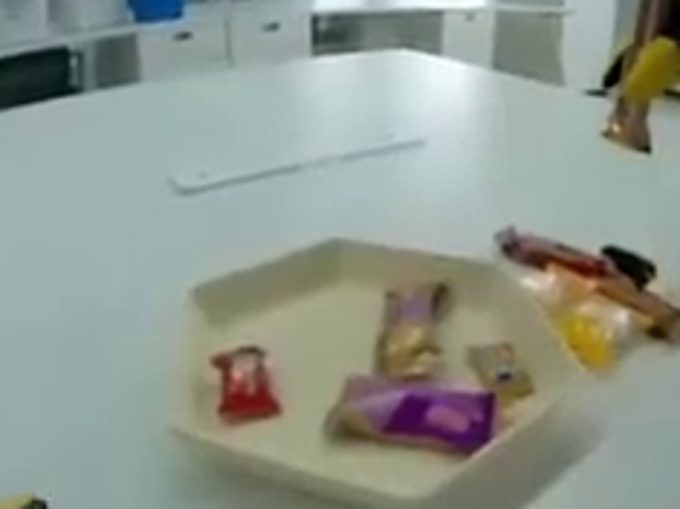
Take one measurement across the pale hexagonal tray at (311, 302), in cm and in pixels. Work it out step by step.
True span ~ 20.0 cm
Edge pixels: (184, 348), (559, 404)
Span in the image = sqrt((559 - 184)**2 + (404 - 348)**2) = 379 px
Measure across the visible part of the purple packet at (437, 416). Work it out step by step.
True span ~ 7.3 cm
Edge pixels: (339, 401), (494, 426)
Span in the image = sqrt((494 - 339)**2 + (426 - 401)**2) = 157 px
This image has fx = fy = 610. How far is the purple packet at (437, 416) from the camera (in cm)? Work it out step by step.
Depth = focal length * true span / span in the image = 610 * 7.3 / 157 = 28.4 cm
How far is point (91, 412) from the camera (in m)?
0.29
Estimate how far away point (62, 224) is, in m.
0.49
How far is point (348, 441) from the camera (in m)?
0.28
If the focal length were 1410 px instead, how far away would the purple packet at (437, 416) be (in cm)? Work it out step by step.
Depth = focal length * true span / span in the image = 1410 * 7.3 / 157 = 65.6 cm
